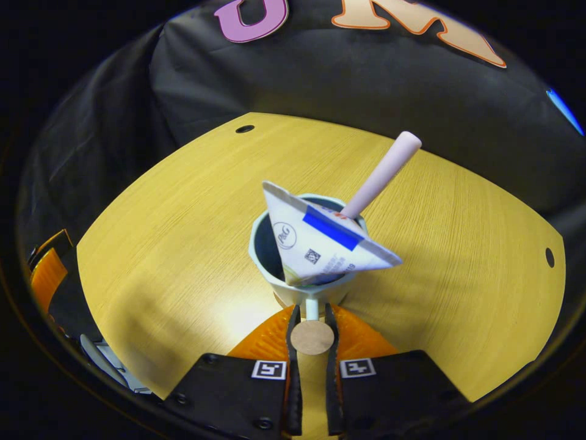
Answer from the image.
Camera-to-toothpaste at pixel 321,247 range? Give it in mm. 73
The spot at 433,280 nearer to the lens than the spot at 422,127? Answer yes or no. Yes.
Give me the depth of the spot at 364,101. Give it in mm. 349
How far back from the spot at 345,248 is the spot at 431,302 along the optical axis? Give it in mm. 89
the depth at the spot at 263,159? Give it in mm. 366
